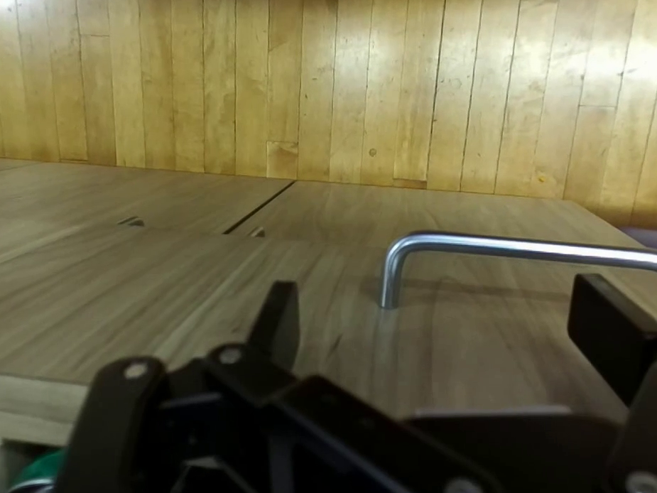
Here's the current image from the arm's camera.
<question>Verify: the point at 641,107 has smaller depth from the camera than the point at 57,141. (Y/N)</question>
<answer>Y.</answer>
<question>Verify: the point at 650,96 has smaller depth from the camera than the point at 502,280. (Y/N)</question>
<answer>N.</answer>
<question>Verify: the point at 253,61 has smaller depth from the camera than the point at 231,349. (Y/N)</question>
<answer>N.</answer>
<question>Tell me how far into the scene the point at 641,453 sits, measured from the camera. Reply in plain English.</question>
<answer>The point at 641,453 is at a depth of 7.4 centimeters.</answer>
